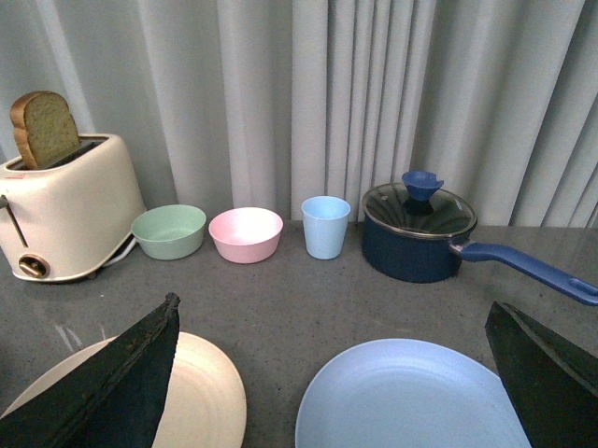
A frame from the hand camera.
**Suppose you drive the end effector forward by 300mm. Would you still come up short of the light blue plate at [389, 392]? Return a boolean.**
False

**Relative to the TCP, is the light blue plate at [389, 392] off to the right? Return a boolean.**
True

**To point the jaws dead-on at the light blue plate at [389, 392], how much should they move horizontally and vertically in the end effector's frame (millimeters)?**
83 to the right and 266 down

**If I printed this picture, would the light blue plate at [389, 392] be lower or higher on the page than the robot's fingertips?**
Lower

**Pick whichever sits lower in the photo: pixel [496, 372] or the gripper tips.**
Pixel [496, 372]

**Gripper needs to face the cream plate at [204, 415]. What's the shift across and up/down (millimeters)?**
98 to the left and 258 down

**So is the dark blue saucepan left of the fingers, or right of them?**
right

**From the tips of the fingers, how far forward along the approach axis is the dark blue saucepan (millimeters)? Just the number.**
376

